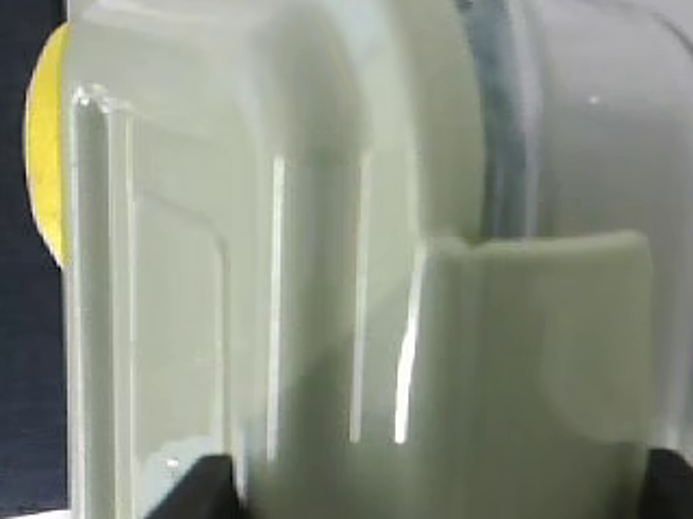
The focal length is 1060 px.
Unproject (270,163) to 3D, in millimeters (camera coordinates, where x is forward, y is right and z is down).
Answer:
(107, -7, -9)

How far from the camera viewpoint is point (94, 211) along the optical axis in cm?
16.3

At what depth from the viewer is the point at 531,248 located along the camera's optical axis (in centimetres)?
9.8

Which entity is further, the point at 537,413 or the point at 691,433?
the point at 691,433

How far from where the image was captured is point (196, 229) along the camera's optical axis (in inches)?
5.19

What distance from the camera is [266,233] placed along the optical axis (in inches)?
4.31

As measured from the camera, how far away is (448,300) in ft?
0.318

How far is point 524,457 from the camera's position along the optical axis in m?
0.102

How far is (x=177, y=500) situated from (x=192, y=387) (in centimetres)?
3.7

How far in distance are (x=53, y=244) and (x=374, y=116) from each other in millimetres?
171

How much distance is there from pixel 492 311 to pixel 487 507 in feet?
0.065

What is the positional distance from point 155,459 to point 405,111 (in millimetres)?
79

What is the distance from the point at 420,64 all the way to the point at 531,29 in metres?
0.013

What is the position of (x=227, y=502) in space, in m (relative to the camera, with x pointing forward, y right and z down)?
(0.104, -0.011, 0.024)

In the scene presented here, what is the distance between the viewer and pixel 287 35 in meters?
0.107

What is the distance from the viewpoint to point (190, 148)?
12.9cm

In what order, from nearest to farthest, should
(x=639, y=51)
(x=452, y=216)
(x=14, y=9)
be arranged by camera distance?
(x=452, y=216) < (x=639, y=51) < (x=14, y=9)

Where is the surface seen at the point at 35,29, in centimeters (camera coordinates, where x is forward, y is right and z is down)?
(37.5, -10.3, -7.7)

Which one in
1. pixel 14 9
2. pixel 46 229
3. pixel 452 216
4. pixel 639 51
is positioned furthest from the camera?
pixel 14 9

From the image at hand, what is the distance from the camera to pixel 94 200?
0.534ft

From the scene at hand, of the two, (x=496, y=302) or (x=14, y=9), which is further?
(x=14, y=9)
